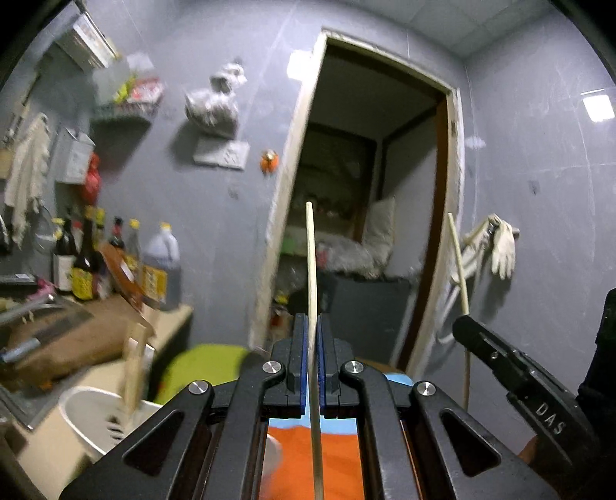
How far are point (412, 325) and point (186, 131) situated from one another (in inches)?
48.21

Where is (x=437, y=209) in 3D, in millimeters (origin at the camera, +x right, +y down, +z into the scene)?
(590, -235, 962)

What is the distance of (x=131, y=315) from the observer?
399 millimetres

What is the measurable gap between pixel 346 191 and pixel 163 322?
1.903 metres

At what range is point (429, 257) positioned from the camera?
98.5cm

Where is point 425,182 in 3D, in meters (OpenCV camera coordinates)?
(0.733, -0.489, 1.309)

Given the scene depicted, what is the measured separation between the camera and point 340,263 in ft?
4.394

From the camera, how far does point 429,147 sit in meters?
1.285

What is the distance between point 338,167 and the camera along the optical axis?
2.066 meters

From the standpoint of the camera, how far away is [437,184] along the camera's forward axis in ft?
3.173

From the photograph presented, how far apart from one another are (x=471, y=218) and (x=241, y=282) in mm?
998

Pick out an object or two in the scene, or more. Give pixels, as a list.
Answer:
- white slotted utensil holder (91, 417)
- pale wooden chopstick (311, 262)
- knife (46, 335)

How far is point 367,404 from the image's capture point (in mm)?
61

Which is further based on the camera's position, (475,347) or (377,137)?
(377,137)

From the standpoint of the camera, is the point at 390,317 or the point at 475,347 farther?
the point at 390,317

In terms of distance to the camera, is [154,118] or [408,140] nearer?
[154,118]

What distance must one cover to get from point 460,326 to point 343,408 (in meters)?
0.114

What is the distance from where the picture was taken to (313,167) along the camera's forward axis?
6.669ft
